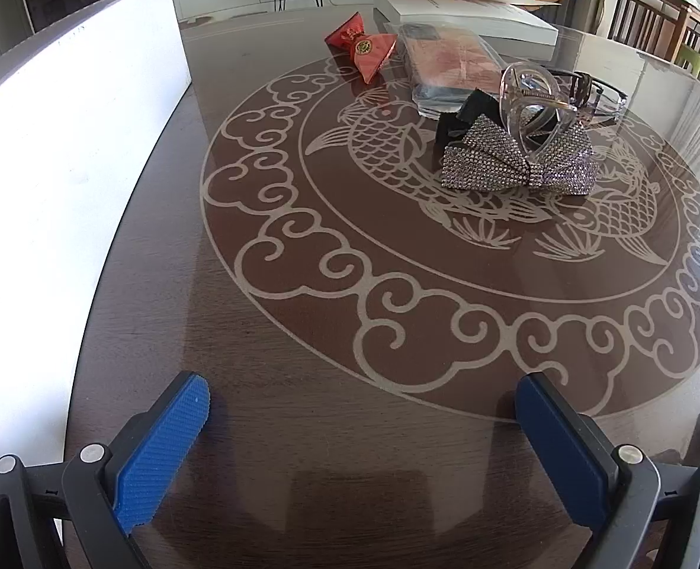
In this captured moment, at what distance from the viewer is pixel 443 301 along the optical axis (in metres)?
0.137

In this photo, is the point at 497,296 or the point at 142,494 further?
the point at 497,296

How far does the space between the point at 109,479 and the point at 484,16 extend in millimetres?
469

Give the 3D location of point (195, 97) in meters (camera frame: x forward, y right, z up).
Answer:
(0.244, -0.124, 0.147)

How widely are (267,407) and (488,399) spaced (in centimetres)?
7.5

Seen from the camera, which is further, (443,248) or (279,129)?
(279,129)

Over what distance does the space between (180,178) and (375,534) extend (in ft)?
0.637

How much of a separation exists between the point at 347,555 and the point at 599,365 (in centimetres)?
11.5

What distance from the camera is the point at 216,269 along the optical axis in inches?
5.85

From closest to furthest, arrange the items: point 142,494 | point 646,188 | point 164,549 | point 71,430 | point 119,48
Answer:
point 142,494, point 164,549, point 71,430, point 119,48, point 646,188

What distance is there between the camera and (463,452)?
10.5 centimetres

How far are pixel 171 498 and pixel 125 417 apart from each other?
0.118 ft

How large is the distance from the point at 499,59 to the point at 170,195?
274 millimetres

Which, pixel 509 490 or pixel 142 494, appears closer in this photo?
pixel 142 494

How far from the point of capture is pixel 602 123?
0.224 meters

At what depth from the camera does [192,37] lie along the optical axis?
0.360 m

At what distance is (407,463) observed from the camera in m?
0.105

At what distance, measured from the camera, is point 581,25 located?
1.587 m

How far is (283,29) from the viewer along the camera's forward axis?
1.113ft

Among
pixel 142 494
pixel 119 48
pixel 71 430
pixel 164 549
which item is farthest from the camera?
pixel 119 48

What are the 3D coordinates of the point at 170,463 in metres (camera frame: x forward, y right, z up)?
(0.083, -0.049, -0.049)

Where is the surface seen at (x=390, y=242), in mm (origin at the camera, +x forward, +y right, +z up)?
(154, 17, 18)

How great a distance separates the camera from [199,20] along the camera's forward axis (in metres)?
2.015
